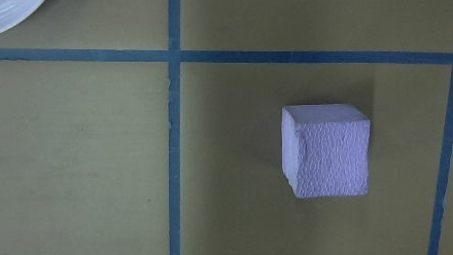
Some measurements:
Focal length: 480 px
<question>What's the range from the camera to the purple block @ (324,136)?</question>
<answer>13.8 inches</answer>
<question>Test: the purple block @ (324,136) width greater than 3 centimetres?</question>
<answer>yes</answer>
